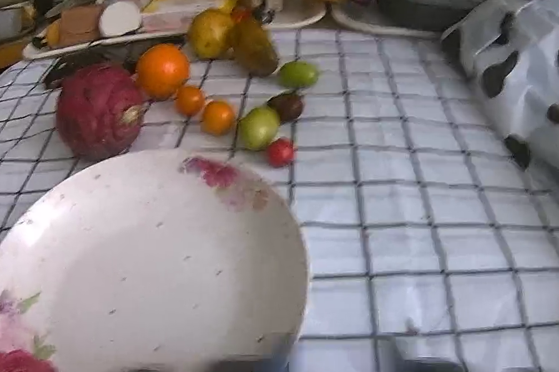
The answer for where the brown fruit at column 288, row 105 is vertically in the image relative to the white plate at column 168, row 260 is up.
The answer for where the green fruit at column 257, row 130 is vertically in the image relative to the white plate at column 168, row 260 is up.
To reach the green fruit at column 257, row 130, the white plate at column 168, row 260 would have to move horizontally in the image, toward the right.
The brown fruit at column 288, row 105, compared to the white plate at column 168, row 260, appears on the right side in the image.
